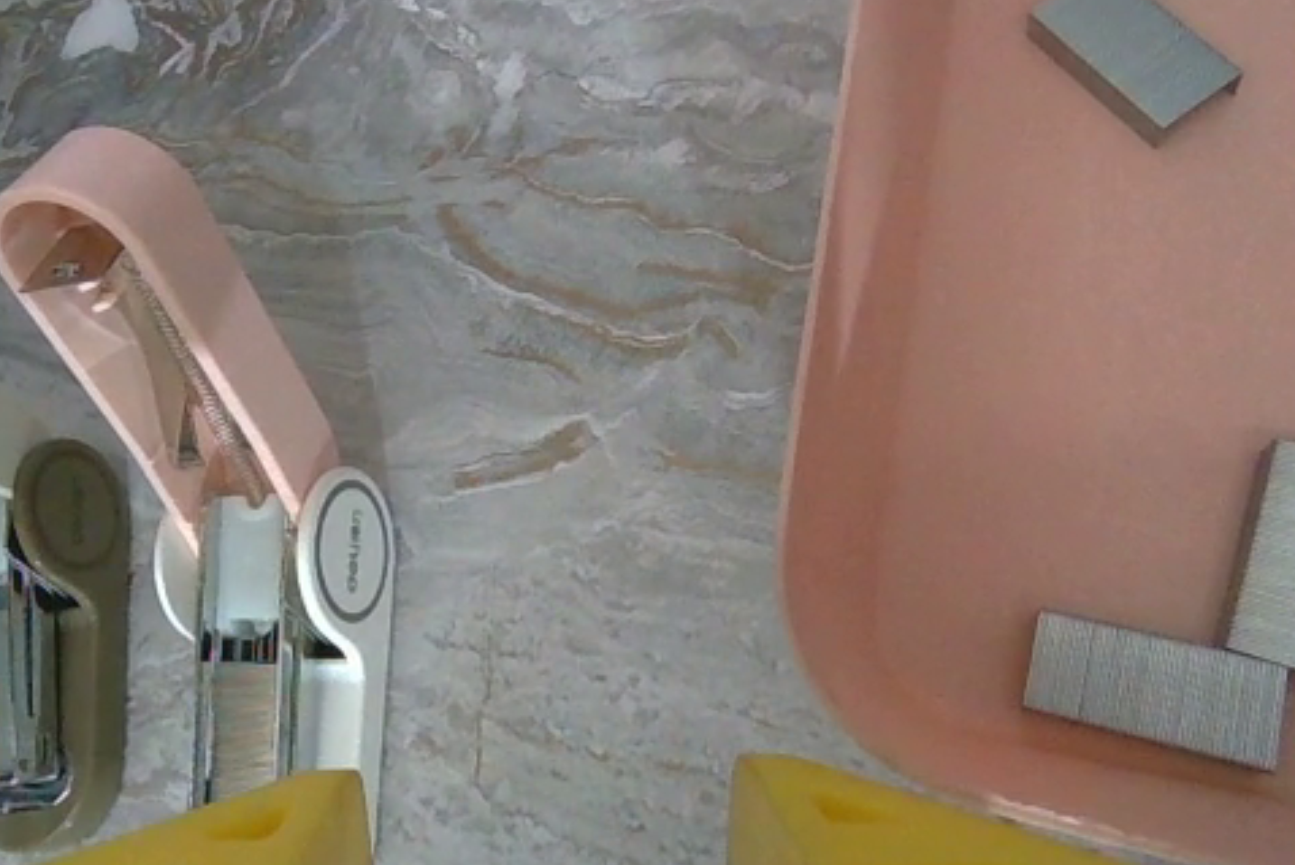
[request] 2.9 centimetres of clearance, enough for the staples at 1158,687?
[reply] yes
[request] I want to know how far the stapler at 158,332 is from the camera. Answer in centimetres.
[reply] Approximately 14.2 centimetres.
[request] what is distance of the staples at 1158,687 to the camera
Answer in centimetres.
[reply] Around 12.3 centimetres.
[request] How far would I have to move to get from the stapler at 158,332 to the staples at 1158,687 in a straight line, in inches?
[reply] About 5.2 inches.
